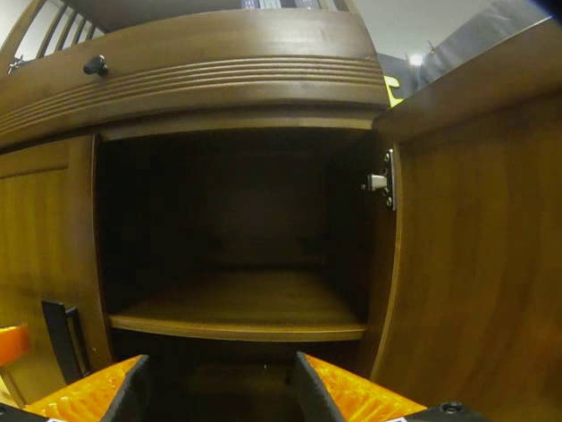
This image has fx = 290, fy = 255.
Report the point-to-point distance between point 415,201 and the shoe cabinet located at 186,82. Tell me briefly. Roughly 22.5cm in a straight line.
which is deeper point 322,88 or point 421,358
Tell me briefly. Probably point 322,88.
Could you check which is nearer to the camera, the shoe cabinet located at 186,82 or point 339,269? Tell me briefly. Closer: the shoe cabinet located at 186,82
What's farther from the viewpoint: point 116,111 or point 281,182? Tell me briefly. I'd go with point 281,182.
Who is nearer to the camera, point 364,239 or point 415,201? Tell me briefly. It looks like point 415,201 is nearer.
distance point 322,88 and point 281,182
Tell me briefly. Around 35.6cm, point to point.
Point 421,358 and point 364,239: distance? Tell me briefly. Around 16.4cm.
